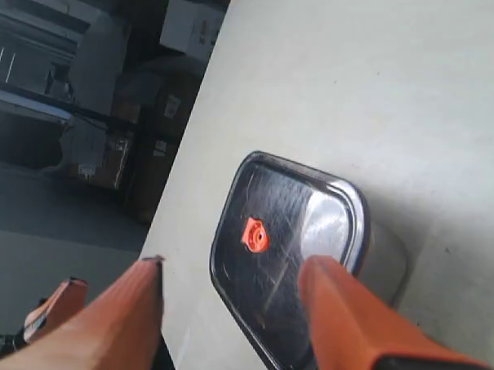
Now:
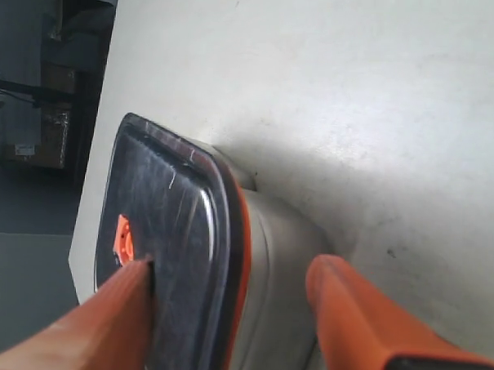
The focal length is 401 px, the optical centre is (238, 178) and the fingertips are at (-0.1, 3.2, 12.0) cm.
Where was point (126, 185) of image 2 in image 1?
[258, 198]
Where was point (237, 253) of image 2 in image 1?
[367, 237]
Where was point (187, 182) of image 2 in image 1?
[327, 197]
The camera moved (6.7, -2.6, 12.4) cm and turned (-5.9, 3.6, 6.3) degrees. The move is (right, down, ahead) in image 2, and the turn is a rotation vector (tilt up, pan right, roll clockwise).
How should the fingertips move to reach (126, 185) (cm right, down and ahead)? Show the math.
Same point in image 1: (258, 198)
Lens distortion: small
With the camera's turn undone = (258, 198) rotated by (5.9, -3.6, -6.3) degrees = (233, 156)
Shift in x = 233 - 126 = 107 px
Pixels from centre = 233 - 238 = -5 px
Depth = (focal length * move right - pixels from centre * move ahead) / shift = (401 * 6.7 - (-5) * 12.4) / 107 = (2686.7 - (-62)) / 107 = 2748.7 / 107 = 25.7 cm
Right of the camera = (x - centre x) * depth / focal length = (126 - 238) * 25.7 / 401 = -7.2 cm
Down from the camera = (y - centre y) * depth / focal length = (185 - 178) * 25.7 / 401 = 0.4 cm
Offset = (right, down, depth) - fingertips = (-7.2, 0.4, 25.7) - (-0.1, 3.2, 12.0) = (-7.1, -2.8, 13.7) cm
Between the fingers? no
